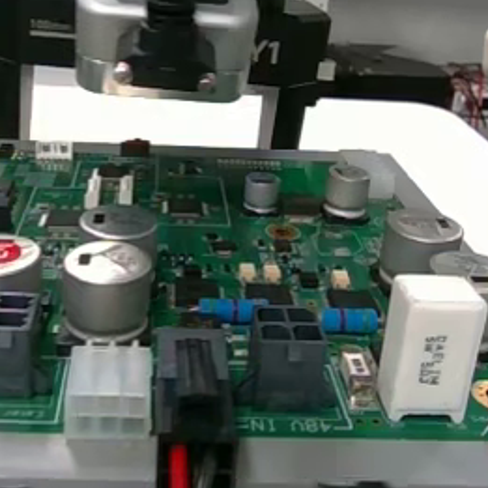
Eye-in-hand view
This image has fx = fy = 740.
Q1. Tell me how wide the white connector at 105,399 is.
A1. 14 mm

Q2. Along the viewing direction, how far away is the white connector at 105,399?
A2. 120 mm

